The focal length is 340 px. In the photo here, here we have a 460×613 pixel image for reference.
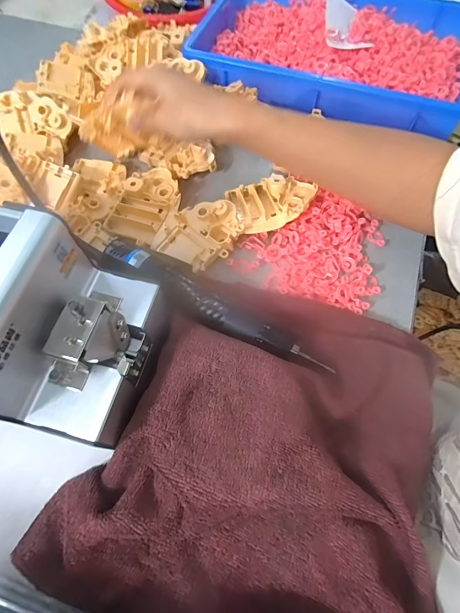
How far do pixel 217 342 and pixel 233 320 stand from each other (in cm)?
3.5

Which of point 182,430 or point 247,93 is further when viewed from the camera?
point 247,93

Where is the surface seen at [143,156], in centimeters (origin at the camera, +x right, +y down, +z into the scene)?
(-10.8, -18.7, 42.4)

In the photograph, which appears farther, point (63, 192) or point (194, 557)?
point (63, 192)

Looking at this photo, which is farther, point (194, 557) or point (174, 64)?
point (174, 64)

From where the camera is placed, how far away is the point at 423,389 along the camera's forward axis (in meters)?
0.297

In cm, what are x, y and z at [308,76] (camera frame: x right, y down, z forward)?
(9.5, -27.6, 41.0)

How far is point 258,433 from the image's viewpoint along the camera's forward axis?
0.249 m

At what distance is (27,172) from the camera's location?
373 millimetres

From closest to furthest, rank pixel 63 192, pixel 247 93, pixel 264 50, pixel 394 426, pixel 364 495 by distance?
pixel 364 495, pixel 394 426, pixel 63 192, pixel 247 93, pixel 264 50

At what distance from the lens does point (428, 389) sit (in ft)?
0.975

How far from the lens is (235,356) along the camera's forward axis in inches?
10.66

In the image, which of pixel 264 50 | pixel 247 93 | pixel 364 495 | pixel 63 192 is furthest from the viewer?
pixel 264 50

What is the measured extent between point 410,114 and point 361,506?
427mm

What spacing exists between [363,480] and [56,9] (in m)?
0.902

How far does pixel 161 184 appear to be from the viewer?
0.396 meters

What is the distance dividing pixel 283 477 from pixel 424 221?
257mm

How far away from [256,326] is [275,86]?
0.325 meters

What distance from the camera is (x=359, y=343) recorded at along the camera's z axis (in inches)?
12.43

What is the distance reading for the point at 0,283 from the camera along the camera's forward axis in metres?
0.194

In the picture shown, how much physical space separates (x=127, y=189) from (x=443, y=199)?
1.030ft

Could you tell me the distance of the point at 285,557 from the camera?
0.820 feet

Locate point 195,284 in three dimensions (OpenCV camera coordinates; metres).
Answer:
(-0.032, -0.020, 0.319)
